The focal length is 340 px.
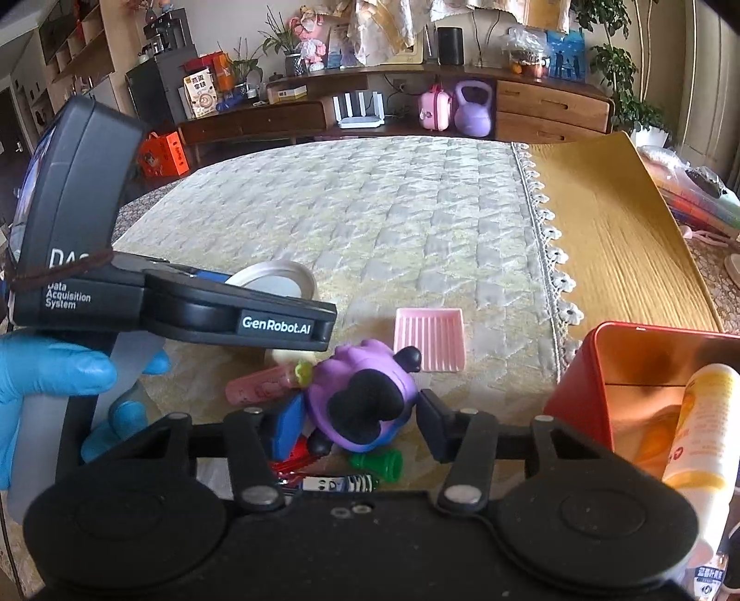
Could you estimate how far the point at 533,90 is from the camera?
1055 mm

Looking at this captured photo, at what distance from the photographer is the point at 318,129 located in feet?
5.206

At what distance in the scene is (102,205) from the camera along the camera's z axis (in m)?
0.079

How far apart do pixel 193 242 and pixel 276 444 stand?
0.308m

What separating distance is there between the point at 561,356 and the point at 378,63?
177.5 cm

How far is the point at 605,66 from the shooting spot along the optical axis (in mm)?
921

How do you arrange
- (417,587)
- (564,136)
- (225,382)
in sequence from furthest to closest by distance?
(564,136) → (225,382) → (417,587)

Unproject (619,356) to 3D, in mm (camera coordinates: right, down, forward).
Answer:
(129, 20, 137)

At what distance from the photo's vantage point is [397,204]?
33.1 centimetres

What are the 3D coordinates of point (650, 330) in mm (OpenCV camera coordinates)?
(134, 7, 119)

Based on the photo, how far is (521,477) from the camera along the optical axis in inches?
5.60

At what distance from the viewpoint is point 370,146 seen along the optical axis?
0.459 metres

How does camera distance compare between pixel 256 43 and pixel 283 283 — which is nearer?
pixel 283 283

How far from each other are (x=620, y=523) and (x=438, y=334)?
0.552 ft

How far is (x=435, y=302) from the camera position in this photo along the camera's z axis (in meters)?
0.234

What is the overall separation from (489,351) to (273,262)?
16.2cm

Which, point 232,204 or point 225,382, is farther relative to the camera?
point 232,204
